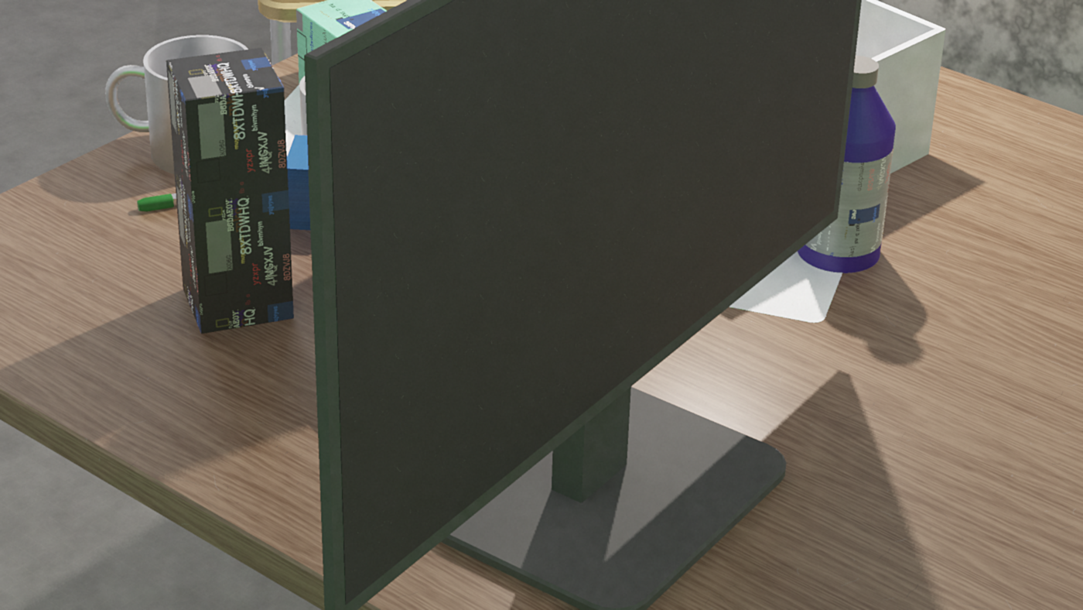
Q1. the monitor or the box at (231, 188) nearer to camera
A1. the monitor

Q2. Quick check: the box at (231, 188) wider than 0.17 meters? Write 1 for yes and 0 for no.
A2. 0

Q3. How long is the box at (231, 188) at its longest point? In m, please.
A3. 0.21 meters

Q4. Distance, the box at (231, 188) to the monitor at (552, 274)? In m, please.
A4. 0.37 meters

